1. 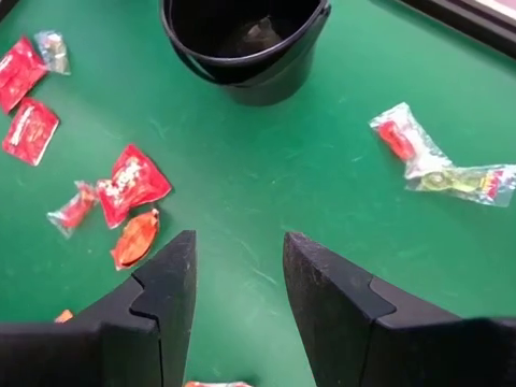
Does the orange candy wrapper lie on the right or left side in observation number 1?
Left
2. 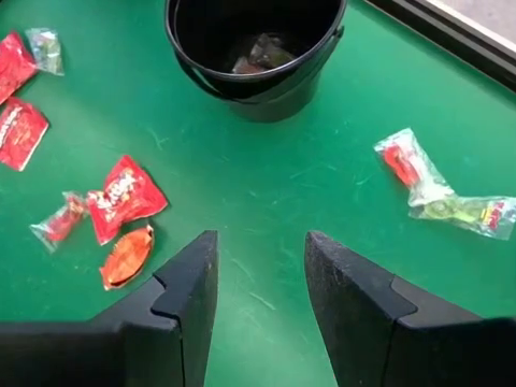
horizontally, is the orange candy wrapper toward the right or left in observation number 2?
Left
